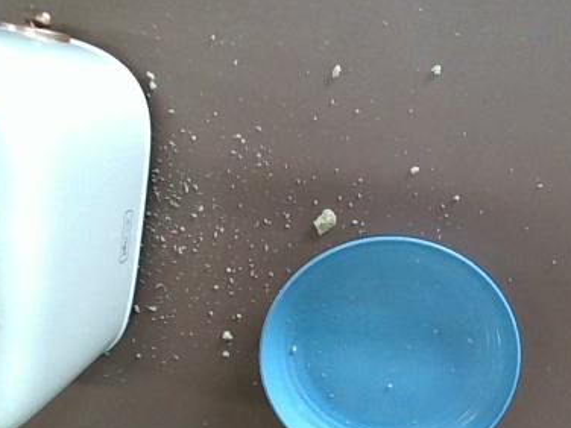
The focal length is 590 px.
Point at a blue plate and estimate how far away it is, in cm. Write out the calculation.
Pixel: (392, 349)
Endpoints: (260, 355), (520, 355)
Span in pixels = 520 - 260 = 260 px
Actual span ≈ 19.6 cm
Depth = focal length × actual span / span in pixels = 590 × 19.6 / 260 = 44.5 cm
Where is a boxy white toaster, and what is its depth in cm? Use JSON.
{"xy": [6, 134], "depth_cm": 26.6}
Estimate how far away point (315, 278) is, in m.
0.431
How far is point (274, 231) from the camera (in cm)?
43.9
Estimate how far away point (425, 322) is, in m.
0.452
